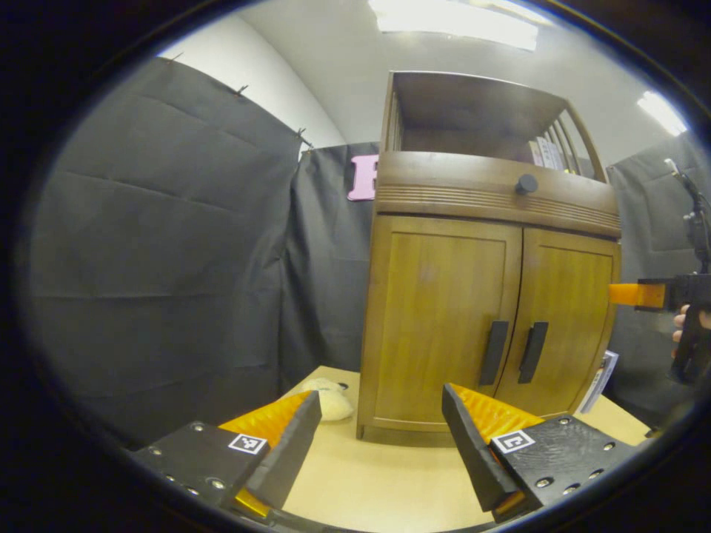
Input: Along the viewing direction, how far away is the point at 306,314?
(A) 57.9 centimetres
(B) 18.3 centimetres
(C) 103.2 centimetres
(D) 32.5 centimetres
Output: (C) 103.2 centimetres
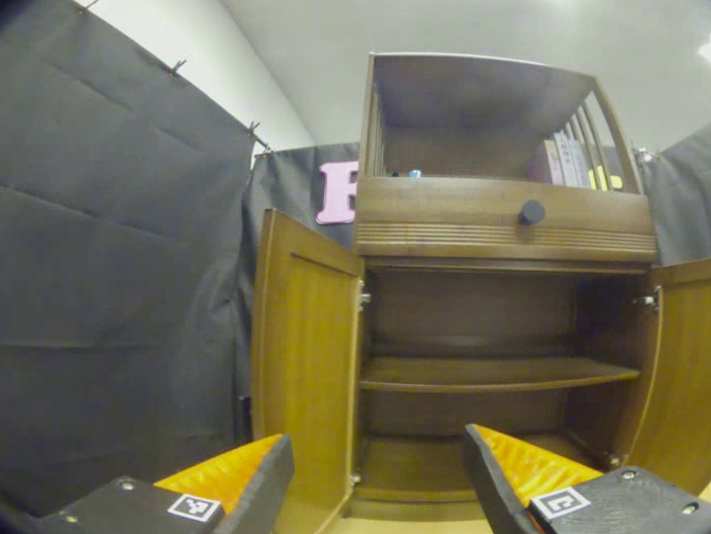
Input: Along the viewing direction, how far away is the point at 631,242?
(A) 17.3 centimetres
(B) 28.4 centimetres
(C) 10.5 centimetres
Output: (B) 28.4 centimetres
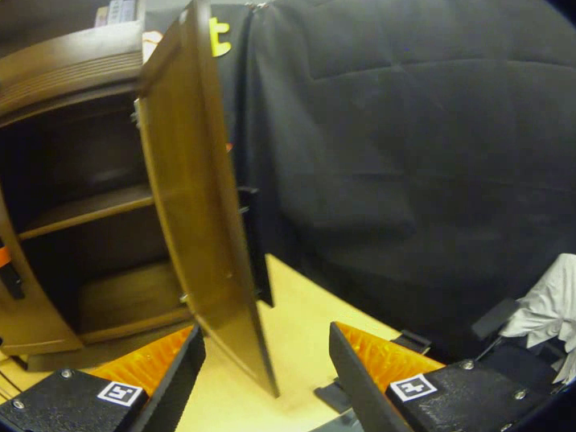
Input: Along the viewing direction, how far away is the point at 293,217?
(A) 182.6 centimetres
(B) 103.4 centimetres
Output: (B) 103.4 centimetres
